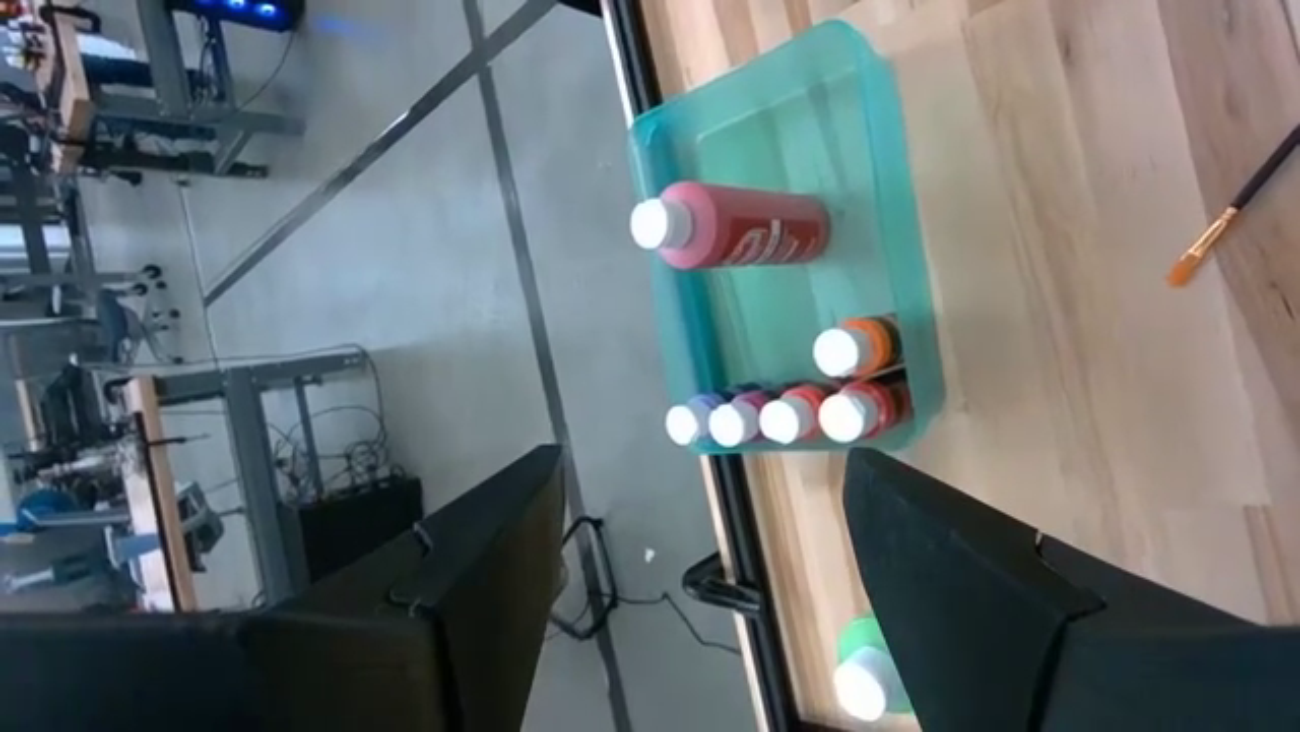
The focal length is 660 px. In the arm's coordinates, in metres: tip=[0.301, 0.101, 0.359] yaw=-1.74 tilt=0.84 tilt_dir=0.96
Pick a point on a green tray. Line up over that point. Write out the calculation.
Green tray: at (874, 123)
Where the gripper would land: (1133, 394)
Error right in the image ≈ -0.127 m
Error up in the image ≈ 0.168 m
Image right, in the arm's axes = (cos(yaw), sin(yaw)) = (cos(-1.74), sin(-1.74)) = (-0.168, -0.986)
Image up, in the arm's axes = (-sin(yaw), cos(yaw)) = (0.986, -0.168)
Move = error right × image right + error up × image up = -0.127 × (-0.168, -0.986) + 0.168 × (0.986, -0.168) = (0.187, 0.097) m
Target = tip + move = (0.301, 0.101) + (0.187, 0.097) = (0.488, 0.198) m
Distance to move = √(0.187² + 0.097²) = 0.211 m
Lined up already (within 0.02 m)? 0.211 ≥ 0.02, so no
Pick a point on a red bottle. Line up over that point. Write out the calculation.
Red bottle: at (732, 226)
Where the gripper would land: (1133, 394)
Error right in the image ≈ -0.168 m
Error up in the image ≈ 0.096 m
Image right, in the arm's axes = (cos(yaw), sin(yaw)) = (cos(-1.74), sin(-1.74)) = (-0.168, -0.986)
Image up, in the arm's axes = (-sin(yaw), cos(yaw)) = (0.986, -0.168)
Move = error right × image right + error up × image up = -0.168 × (-0.168, -0.986) + 0.096 × (0.986, -0.168) = (0.123, 0.150) m
Target = tip + move = (0.301, 0.101) + (0.123, 0.150) = (0.424, 0.251) m
Distance to move = √(0.123² + 0.150²) = 0.194 m
Lined up already (within 0.02 m)? 0.194 ≥ 0.02, so no
